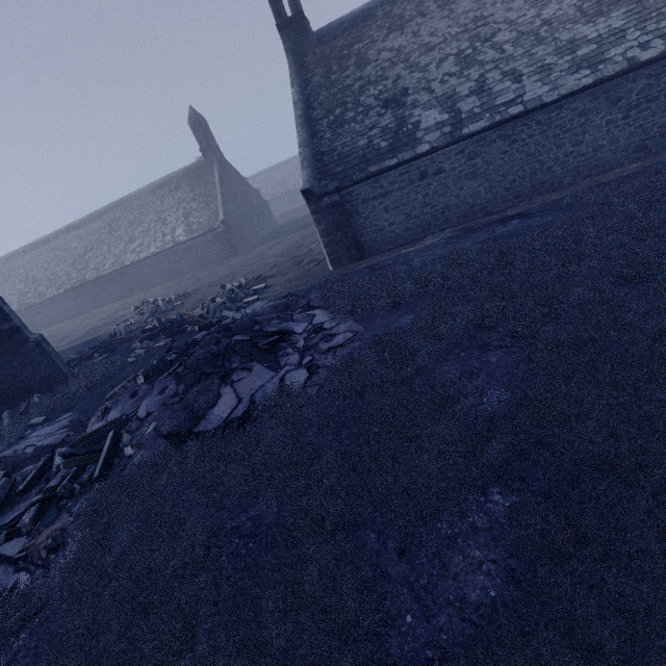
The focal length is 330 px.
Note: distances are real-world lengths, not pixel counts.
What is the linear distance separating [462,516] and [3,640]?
5610 mm

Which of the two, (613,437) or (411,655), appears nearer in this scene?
(411,655)

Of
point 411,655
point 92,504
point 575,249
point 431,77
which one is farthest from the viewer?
point 431,77

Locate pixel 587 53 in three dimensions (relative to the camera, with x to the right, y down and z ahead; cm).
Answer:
(809, -888, 1059)

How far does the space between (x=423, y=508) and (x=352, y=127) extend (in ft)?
45.1

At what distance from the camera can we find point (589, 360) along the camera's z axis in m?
4.12

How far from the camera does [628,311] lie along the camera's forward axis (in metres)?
4.58

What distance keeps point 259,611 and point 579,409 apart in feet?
12.2

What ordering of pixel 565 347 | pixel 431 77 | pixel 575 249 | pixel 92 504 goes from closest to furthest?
pixel 565 347, pixel 92 504, pixel 575 249, pixel 431 77

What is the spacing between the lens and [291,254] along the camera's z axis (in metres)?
20.6

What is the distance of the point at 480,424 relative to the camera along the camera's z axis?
4.05 meters

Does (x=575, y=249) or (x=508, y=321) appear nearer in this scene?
(x=508, y=321)

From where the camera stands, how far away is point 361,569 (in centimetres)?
314

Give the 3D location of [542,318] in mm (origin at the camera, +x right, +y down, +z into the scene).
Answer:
(3495, -234, 5551)

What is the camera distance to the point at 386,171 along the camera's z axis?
39.4ft

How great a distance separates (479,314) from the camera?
20.3 feet

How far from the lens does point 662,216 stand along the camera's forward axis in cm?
664

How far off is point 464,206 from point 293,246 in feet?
43.3

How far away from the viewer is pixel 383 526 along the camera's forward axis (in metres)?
3.68

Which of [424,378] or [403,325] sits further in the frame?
[403,325]

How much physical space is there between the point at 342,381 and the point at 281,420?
1.30m

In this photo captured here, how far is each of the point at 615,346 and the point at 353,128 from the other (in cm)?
1227

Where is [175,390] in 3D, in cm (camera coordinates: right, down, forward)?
(-384, 141, 811)
